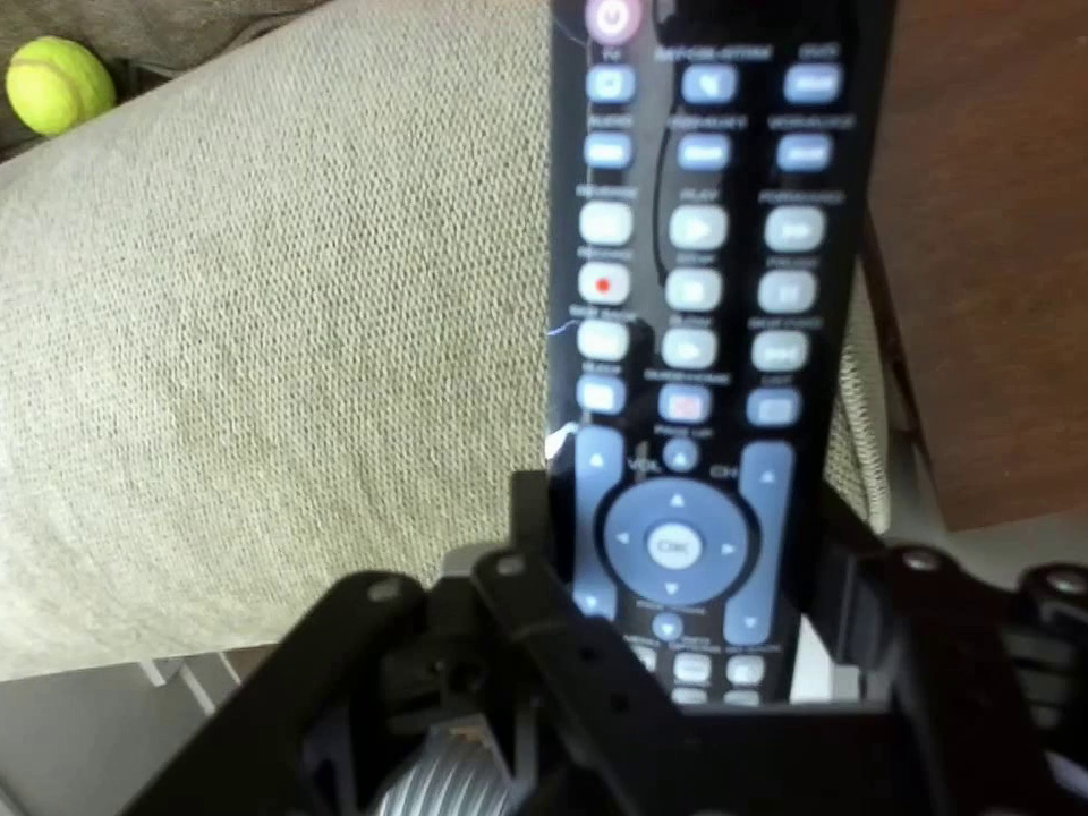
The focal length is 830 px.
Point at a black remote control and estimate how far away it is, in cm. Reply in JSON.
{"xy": [716, 92], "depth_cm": 11.9}
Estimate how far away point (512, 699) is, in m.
0.110
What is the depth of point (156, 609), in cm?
40.1
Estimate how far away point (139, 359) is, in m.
0.340
